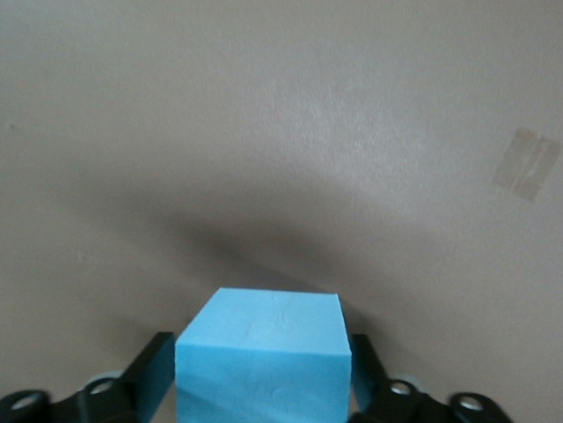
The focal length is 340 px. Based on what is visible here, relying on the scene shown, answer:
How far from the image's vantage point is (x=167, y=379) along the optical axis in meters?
0.15

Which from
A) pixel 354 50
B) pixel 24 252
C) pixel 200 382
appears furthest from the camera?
pixel 24 252

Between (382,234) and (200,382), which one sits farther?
(382,234)

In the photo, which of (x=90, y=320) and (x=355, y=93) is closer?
(x=355, y=93)

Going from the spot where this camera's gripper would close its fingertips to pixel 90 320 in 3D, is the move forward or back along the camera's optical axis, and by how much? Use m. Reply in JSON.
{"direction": "forward", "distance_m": 0.020}

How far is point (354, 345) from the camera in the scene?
14.1 cm

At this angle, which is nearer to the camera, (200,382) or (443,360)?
(200,382)

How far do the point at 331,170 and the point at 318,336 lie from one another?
0.08 meters

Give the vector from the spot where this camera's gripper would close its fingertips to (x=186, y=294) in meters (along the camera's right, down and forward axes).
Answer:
(-0.041, -0.021, 0.015)

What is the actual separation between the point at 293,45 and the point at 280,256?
0.10 meters

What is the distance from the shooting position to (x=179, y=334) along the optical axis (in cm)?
18.2

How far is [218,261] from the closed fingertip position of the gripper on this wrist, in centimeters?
4.7

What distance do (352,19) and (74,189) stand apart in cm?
16.1

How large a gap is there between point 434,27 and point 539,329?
155mm

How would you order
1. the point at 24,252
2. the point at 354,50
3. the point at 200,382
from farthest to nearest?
the point at 24,252
the point at 354,50
the point at 200,382

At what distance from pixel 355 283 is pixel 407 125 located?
8.1 centimetres

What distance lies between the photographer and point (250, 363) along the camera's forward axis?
4.75 inches

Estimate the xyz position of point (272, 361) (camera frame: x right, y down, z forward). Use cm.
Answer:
(-0.4, 5.2, 12.1)

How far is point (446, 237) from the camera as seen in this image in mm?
167

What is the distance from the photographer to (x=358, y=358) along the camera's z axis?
0.441ft

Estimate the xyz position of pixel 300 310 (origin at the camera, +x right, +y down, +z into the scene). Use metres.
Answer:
(0.007, 0.043, 0.155)

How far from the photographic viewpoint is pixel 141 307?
18.2 cm

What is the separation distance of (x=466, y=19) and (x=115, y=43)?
0.17m

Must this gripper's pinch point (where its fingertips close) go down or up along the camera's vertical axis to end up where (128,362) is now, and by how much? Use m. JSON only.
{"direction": "down", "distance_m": 0.019}

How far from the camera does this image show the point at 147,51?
16.4cm

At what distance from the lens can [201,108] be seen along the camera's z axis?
0.17 metres

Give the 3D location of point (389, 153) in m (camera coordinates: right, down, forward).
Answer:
(0.050, -0.029, 0.163)
